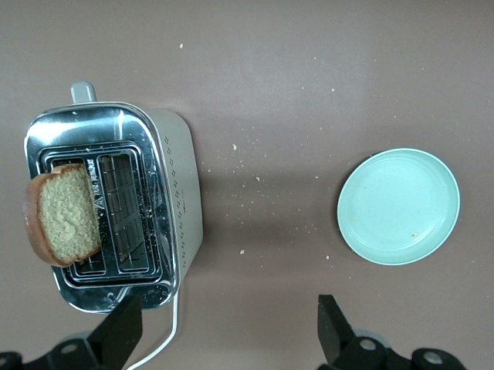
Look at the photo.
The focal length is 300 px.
Question: Please work out how wide the plate at [398, 203] is. Roughly is fine.
Answer: 199 mm

Question: Please work out how wide the bread slice at [62, 227] is. Roughly is fine.
Answer: 70 mm

Question: Looking at this photo, what's the depth of the toaster at [134, 149]? Roughly is fine.
Answer: 318 mm

Question: Depth reading at the bread slice at [62, 227]? Roughly is fine.
Answer: 310 mm

